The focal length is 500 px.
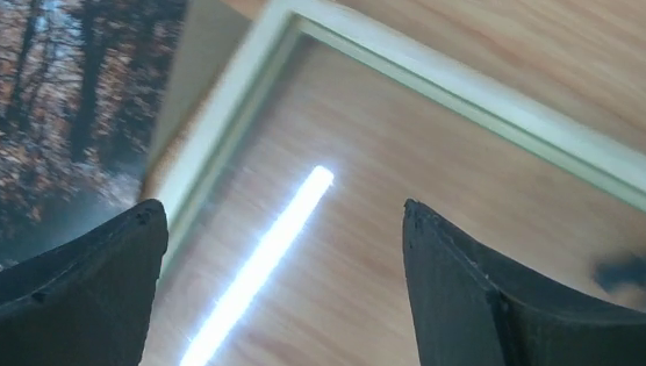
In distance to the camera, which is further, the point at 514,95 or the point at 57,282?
the point at 514,95

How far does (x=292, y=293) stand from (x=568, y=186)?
0.169m

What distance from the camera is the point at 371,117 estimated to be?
0.968 feet

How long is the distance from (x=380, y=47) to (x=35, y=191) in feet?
0.743

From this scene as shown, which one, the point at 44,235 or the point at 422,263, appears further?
the point at 44,235

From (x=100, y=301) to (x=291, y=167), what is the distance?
0.664ft

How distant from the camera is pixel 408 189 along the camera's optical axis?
11.55 inches

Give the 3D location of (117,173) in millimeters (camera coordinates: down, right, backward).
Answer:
(-6, -126, -300)

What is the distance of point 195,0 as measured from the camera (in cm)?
30.2

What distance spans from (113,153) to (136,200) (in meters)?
0.032

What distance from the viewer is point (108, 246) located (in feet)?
0.342

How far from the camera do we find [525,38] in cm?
28.9

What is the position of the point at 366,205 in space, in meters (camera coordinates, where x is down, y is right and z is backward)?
(0.013, 0.025, -0.295)

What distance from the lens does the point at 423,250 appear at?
122mm

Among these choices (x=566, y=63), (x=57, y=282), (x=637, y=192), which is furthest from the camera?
(x=566, y=63)

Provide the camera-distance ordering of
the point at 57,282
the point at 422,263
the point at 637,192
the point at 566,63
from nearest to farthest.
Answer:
the point at 57,282, the point at 422,263, the point at 637,192, the point at 566,63

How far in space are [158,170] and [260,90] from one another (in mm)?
84

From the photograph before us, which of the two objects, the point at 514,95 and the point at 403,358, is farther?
the point at 403,358

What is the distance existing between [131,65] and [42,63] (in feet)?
0.196

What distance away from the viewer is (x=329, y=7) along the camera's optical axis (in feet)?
0.851

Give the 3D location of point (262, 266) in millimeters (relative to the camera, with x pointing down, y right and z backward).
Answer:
(50, -37, -300)

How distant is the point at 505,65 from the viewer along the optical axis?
28.9 cm

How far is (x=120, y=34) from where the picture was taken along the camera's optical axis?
303 mm
